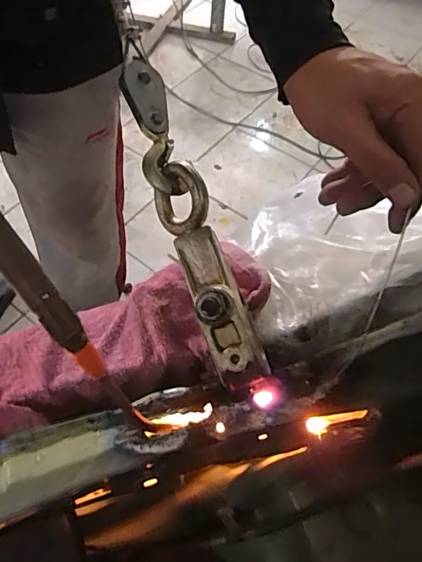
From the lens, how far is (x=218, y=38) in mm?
1882

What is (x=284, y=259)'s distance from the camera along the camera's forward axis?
526 mm

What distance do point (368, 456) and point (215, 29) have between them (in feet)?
5.940

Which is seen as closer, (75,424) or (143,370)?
(75,424)

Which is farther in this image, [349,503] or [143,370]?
[349,503]

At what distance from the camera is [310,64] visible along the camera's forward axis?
314mm

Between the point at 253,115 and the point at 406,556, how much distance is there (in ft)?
4.685

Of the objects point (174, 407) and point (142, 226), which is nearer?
point (174, 407)

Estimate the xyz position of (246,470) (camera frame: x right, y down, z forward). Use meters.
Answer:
(0.038, 0.207, 0.555)

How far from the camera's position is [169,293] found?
48.3 cm

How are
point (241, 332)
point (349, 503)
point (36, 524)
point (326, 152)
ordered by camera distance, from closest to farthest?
1. point (241, 332)
2. point (36, 524)
3. point (349, 503)
4. point (326, 152)

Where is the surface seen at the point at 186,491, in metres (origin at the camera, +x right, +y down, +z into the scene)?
(-0.029, 0.234, 0.564)

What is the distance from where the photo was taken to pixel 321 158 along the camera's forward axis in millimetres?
1531

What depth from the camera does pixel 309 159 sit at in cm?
154.3

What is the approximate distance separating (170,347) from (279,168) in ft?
3.938

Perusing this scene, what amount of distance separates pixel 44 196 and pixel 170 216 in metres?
0.288

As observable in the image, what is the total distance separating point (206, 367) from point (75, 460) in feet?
0.475

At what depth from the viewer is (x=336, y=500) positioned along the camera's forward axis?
55.7 centimetres

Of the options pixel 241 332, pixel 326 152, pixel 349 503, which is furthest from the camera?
pixel 326 152

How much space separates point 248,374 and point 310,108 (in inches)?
8.05

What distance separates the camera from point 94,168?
0.610m

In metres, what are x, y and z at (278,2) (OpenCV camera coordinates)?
(0.052, -0.213, 0.344)

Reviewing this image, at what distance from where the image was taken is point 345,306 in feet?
1.397
